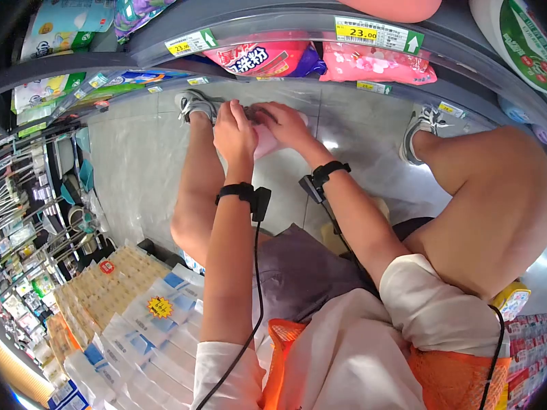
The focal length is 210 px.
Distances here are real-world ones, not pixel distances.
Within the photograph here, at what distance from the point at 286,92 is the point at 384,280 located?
61.9 centimetres

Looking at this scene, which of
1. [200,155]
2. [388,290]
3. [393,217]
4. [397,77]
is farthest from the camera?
[393,217]

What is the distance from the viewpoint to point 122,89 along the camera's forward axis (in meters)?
0.601

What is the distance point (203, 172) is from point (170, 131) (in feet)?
1.677

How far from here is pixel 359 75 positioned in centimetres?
39.5

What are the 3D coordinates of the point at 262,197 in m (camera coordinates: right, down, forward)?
(-0.021, -0.015, 0.420)

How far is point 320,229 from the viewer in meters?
0.769

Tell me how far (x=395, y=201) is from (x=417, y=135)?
241mm

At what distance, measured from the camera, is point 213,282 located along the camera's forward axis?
294mm

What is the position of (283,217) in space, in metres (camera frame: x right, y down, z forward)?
(0.038, 0.048, 0.798)

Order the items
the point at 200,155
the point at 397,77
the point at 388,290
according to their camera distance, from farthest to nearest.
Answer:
the point at 200,155, the point at 397,77, the point at 388,290

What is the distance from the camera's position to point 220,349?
0.742 ft

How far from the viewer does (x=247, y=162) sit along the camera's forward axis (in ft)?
1.314

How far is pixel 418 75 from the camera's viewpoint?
331mm

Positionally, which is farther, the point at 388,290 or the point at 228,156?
the point at 228,156

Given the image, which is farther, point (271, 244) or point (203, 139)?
point (203, 139)

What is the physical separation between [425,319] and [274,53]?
534 millimetres

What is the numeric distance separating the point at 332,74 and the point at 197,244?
50.4 centimetres

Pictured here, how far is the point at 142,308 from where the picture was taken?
713mm

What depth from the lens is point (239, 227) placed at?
34.0 cm

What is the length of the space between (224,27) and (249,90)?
0.518 m

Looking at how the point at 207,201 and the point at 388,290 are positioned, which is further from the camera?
the point at 207,201

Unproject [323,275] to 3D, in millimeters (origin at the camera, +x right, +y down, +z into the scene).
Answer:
(108, 154, 434)
